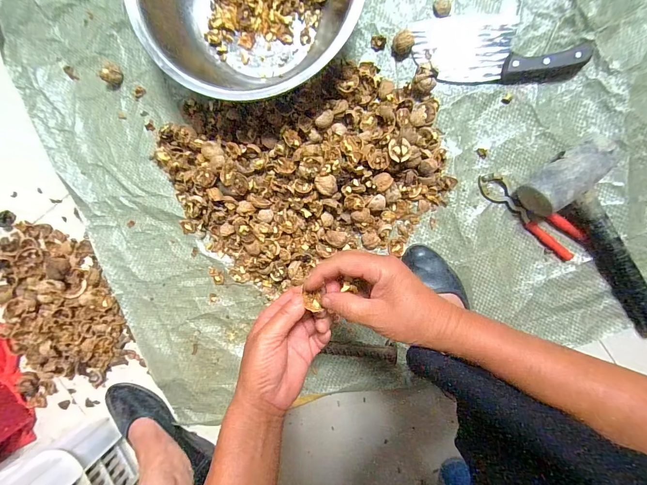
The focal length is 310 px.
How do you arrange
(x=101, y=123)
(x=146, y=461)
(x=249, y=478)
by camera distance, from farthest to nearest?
(x=101, y=123), (x=146, y=461), (x=249, y=478)

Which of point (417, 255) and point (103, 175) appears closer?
point (417, 255)

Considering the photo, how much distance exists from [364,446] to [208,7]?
75.8 centimetres

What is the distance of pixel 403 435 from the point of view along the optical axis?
0.52m

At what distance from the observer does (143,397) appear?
0.54 meters

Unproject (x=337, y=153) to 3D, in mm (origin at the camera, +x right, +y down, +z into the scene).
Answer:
(20, -128, 450)

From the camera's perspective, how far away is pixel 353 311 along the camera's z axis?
0.883 feet

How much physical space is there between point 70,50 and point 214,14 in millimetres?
253

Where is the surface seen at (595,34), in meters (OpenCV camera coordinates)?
(0.383, -0.293, 0.444)

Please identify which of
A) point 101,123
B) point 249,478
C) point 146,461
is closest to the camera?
point 249,478

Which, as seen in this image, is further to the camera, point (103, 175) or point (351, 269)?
point (103, 175)

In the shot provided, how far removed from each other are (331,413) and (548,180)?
484 mm

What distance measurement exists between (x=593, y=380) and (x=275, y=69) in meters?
0.53

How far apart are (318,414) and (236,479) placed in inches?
12.22

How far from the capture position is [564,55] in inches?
17.32

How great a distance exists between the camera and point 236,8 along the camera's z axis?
1.586 ft

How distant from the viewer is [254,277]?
0.51 meters

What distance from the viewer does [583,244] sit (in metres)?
0.46

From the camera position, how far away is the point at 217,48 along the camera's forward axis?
1.630ft

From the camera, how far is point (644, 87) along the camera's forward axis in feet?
1.46

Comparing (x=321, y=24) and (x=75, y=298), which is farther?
(x=75, y=298)

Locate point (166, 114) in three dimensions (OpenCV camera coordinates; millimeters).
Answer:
(-258, -209, 516)

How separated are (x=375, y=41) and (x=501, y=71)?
0.19 meters
